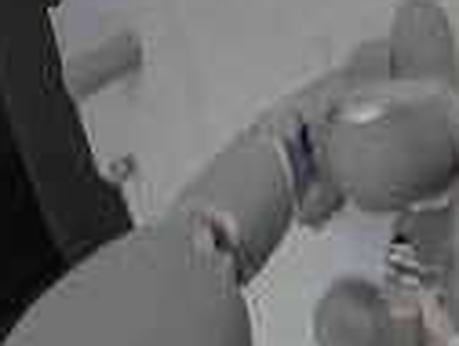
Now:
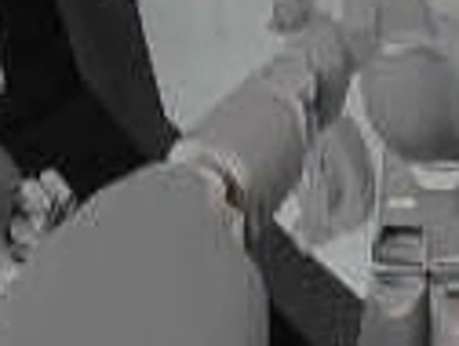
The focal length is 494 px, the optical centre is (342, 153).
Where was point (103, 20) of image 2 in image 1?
[86, 213]
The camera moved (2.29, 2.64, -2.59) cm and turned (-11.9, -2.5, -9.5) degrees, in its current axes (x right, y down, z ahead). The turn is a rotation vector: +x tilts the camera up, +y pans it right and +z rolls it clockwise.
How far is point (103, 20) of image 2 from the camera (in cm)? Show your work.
In image 1: (86, 213)
Lens distortion: too large to triangulate
Estimated depth: about 49.5 cm
